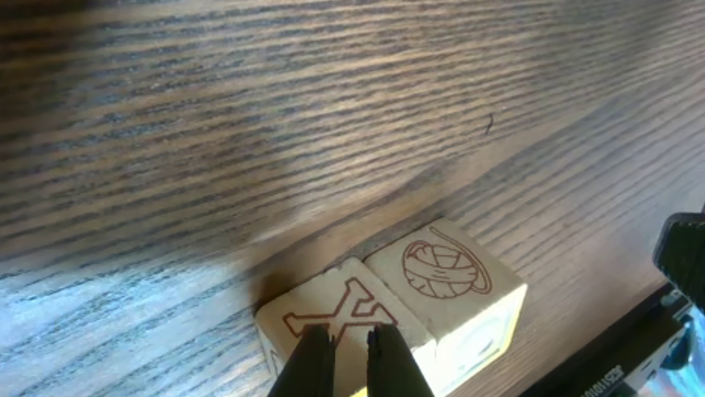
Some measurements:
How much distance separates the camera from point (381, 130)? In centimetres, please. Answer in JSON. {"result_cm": 10.7}
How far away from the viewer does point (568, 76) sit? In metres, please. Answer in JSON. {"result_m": 0.140}
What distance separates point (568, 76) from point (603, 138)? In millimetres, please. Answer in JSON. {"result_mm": 47}
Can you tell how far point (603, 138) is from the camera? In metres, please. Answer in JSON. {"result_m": 0.175}
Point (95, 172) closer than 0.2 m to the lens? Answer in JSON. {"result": true}
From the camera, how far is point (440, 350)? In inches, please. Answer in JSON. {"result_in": 4.5}
